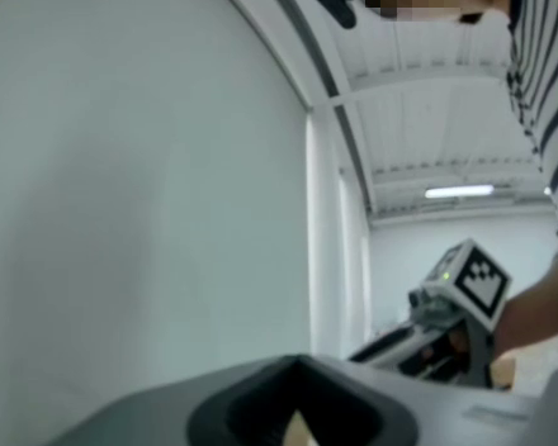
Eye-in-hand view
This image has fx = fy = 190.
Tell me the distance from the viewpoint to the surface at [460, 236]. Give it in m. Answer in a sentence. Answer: Seen from the camera, the surface at [460, 236] lies at a depth of 2.857 meters.
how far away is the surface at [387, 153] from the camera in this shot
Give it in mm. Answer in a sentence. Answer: The camera sees the surface at [387, 153] at a depth of 2261 millimeters.
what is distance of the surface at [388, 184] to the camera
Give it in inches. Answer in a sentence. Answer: Looking through the camera, the surface at [388, 184] is about 103.0 inches away.
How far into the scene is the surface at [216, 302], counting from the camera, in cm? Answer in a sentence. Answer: The surface at [216, 302] is at a depth of 45.1 centimeters.
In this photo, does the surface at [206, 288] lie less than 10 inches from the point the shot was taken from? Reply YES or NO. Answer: NO
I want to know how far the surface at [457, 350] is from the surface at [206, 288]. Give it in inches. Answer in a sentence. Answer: distance from the surface at [457, 350] to the surface at [206, 288] is roughly 18.9 inches
